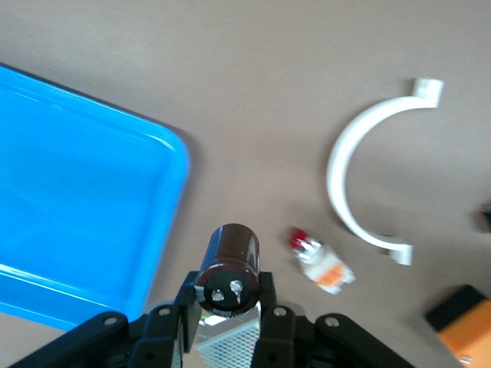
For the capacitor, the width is 2.8 centimetres.
